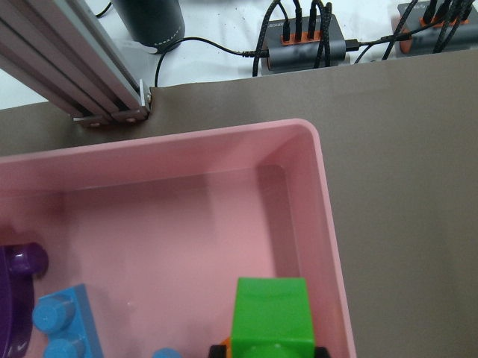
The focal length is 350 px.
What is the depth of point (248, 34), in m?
0.463
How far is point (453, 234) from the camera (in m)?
0.313
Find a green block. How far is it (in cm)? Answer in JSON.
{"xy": [270, 317], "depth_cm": 15.0}
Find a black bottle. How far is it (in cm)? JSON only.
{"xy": [150, 18], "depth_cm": 39.4}
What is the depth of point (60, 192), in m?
0.323
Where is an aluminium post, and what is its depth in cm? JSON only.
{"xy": [83, 67], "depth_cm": 23.1}
